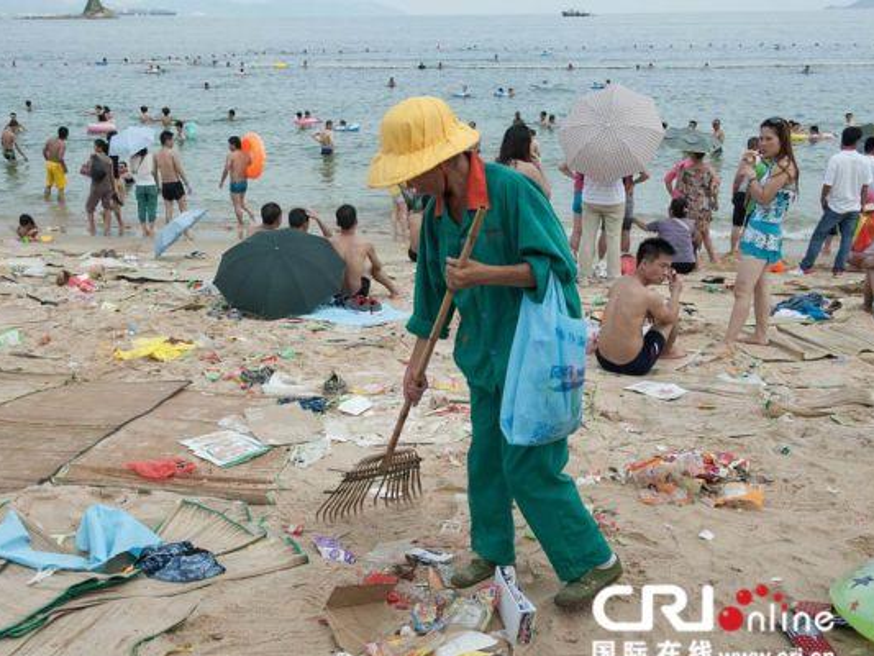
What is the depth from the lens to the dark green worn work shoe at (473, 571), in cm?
347.1
